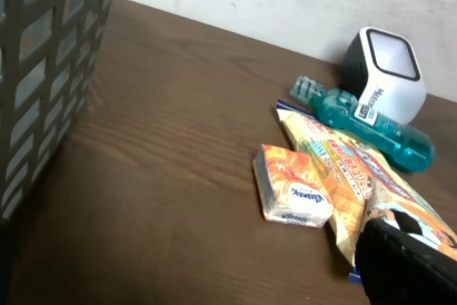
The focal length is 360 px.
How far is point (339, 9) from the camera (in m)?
0.566
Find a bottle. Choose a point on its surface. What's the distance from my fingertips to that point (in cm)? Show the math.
Where the fingertips would meet: pixel (179, 238), depth ≈ 9.5 cm
Bottle: pixel (406, 147), depth ≈ 40.6 cm
Ahead = object depth - fingertip depth = 40.6 - 9.5 = 31.1 cm
Right of the fingertips ≈ 25.4 cm
Down from the fingertips ≈ 0.8 cm
Total distance = sqrt(ahead^2 + right^2 + down^2) = sqrt(31.1^2 + 25.4^2 + 0.8^2) = 40.2 cm
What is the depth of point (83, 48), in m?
0.226
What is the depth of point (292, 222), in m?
0.314
